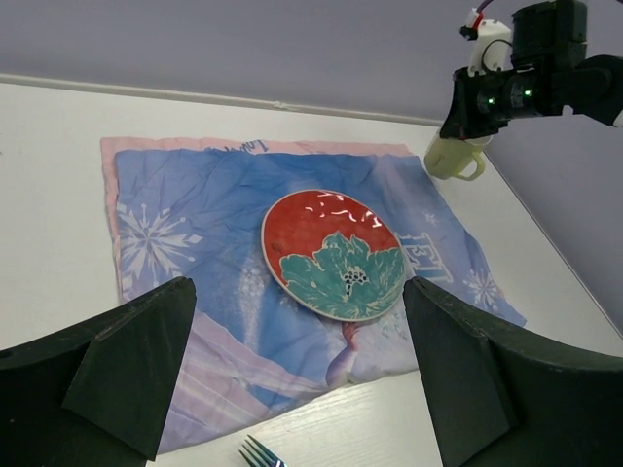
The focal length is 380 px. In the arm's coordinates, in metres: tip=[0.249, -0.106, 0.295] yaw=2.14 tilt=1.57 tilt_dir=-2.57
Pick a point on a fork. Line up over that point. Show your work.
Fork: at (256, 452)
Where the gripper would land: (207, 434)
Gap right in the picture: about 0.050 m
Gap up in the picture: about -0.013 m
Picture right, in the arm's axes = (cos(yaw), sin(yaw)) = (cos(2.14), sin(2.14)) = (-0.539, 0.842)
Picture up, in the arm's axes = (-sin(yaw), cos(yaw)) = (-0.842, -0.539)
Move = gap right * picture right + gap up * picture up = 0.050 * (-0.539, 0.842) + (-0.013) * (-0.842, -0.539) = (-0.016, 0.049) m
New position = tip + move = (0.249, -0.106) + (-0.016, 0.049) = (0.233, -0.057) m
Distance to move = sqrt((-0.016)^2 + 0.049^2) = 0.052 m
Lined up to begin with (within 0.02 m)? 0.052 >= 0.02, so no
